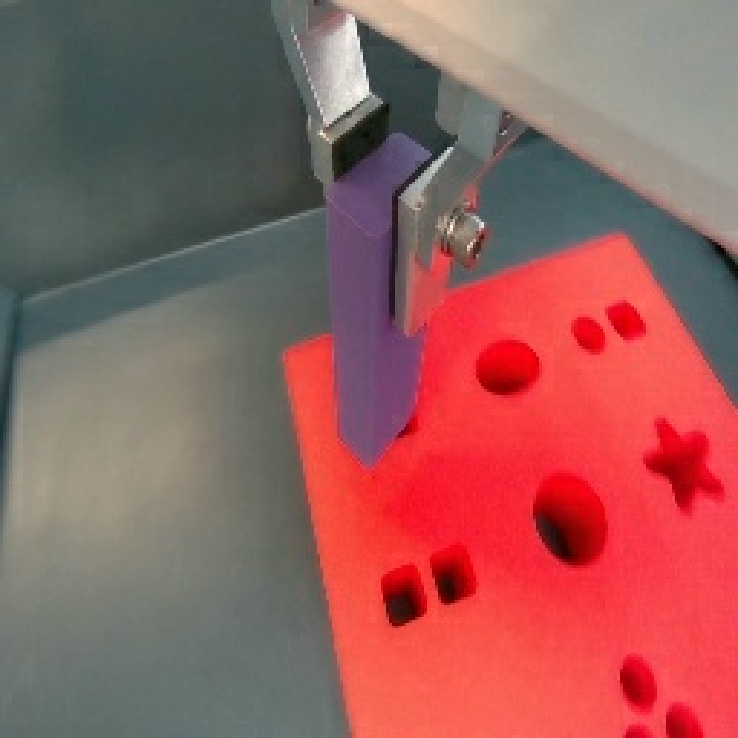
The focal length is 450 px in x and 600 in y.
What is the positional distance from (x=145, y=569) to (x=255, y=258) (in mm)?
186

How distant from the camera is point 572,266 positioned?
11.03 inches

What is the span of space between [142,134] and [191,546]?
21.4 cm

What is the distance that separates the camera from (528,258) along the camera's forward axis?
0.349m

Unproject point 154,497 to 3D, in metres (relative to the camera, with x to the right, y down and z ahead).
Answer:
(-0.130, 0.061, 0.281)

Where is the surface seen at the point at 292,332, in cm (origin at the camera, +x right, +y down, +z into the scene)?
(-5.0, -1.9, 32.8)

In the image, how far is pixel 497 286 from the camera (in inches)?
10.87

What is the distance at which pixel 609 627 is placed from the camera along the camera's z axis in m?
0.199

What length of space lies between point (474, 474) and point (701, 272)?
0.248 metres

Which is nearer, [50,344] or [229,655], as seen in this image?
[229,655]

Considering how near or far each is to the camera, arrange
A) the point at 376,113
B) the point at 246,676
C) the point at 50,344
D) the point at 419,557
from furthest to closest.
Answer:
the point at 50,344 > the point at 246,676 > the point at 419,557 > the point at 376,113

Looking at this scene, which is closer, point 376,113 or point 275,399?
point 376,113

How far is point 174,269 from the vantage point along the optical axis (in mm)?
356

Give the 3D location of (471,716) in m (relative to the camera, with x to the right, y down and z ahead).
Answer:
(0.046, 0.110, 0.187)

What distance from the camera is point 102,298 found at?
13.61 inches

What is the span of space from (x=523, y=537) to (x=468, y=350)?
83 millimetres

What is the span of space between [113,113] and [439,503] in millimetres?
284

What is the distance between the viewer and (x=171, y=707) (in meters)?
0.235

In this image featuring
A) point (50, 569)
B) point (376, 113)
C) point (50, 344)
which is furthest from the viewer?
point (50, 344)

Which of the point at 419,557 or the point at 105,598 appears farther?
the point at 105,598

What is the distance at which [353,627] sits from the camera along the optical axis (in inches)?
7.98

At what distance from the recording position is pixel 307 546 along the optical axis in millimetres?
267
